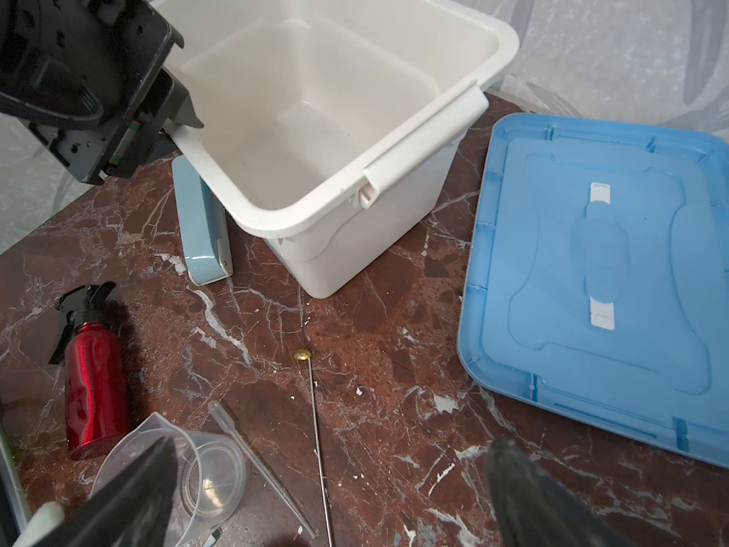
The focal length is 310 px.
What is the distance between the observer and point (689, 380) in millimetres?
294

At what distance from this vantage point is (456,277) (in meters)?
0.34

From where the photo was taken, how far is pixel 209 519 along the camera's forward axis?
248 mm

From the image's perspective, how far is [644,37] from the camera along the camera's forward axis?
0.38 m

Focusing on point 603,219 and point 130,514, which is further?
point 603,219

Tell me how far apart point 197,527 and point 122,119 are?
300mm

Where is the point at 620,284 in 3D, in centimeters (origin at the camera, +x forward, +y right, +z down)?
(33.2, 24.5, 1.0)

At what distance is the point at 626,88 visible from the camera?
412mm

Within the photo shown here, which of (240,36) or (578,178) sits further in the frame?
(578,178)

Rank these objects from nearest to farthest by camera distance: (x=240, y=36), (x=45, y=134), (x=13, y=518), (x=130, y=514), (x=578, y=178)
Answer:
(x=130, y=514) < (x=45, y=134) < (x=13, y=518) < (x=240, y=36) < (x=578, y=178)

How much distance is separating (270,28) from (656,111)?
1.550 ft

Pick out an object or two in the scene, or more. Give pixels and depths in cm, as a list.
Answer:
- thin rod (315, 425): 27.9 cm

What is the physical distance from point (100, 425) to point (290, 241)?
23.7 centimetres

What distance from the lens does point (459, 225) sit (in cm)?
37.4

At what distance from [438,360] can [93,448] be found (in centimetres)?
32.3

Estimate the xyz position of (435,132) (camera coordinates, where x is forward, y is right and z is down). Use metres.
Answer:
(0.206, 0.044, -0.085)

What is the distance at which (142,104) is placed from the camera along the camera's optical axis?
17.6cm

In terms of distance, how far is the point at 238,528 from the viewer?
0.814ft
